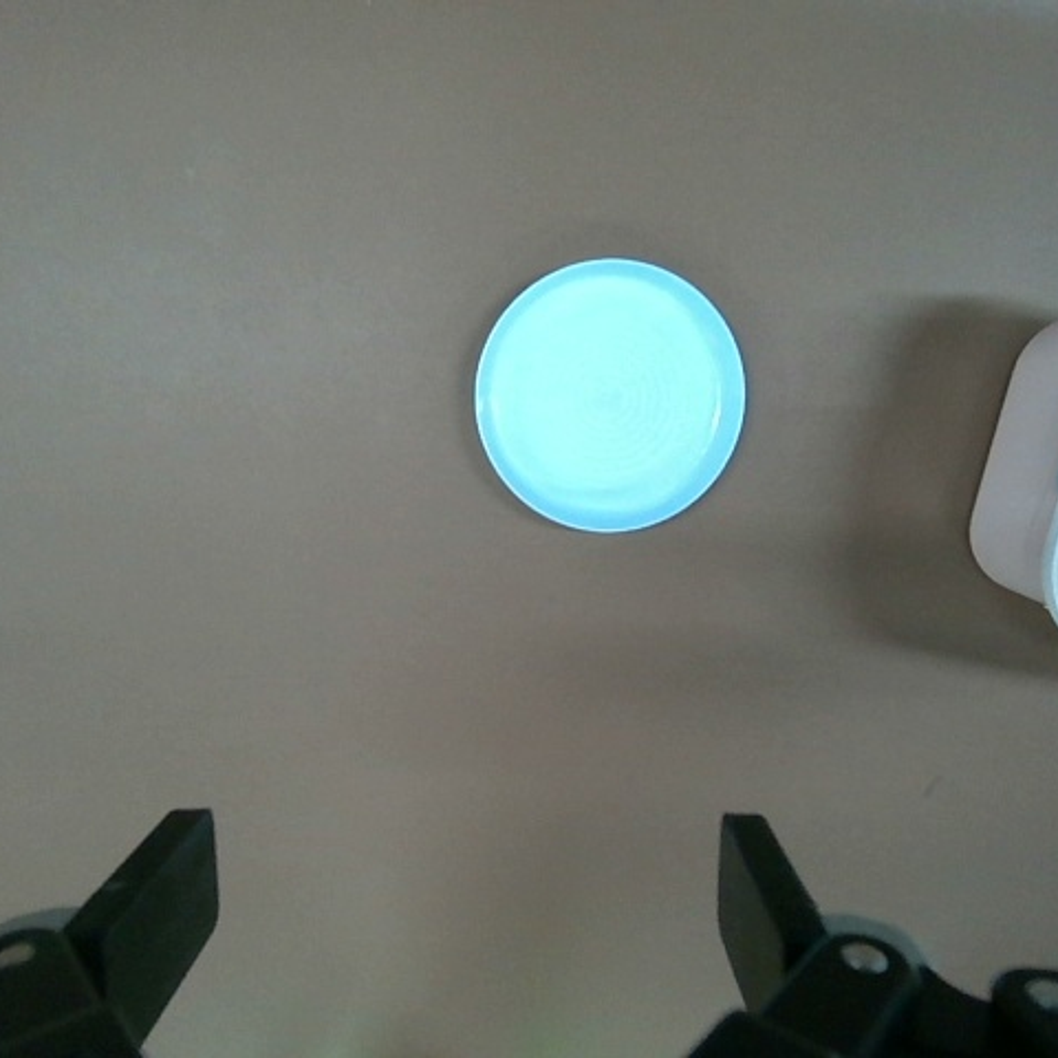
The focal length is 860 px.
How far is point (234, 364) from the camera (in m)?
0.597
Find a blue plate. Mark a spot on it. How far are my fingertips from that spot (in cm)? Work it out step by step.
Where the fingertips would meet: at (466, 861), depth: about 16.4 cm
Blue plate: at (609, 384), depth: about 59.9 cm
Forward = object depth - fingertip depth = 59.9 - 16.4 = 43.5 cm
Right of the fingertips: about 7.2 cm
Down from the fingertips: about -17.0 cm
Total distance = sqrt(forward^2 + right^2 + down^2) = sqrt(43.5^2 + 7.2^2 + (-17.0)^2) = 47.3 cm
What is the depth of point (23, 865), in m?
0.647
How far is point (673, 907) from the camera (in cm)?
66.2
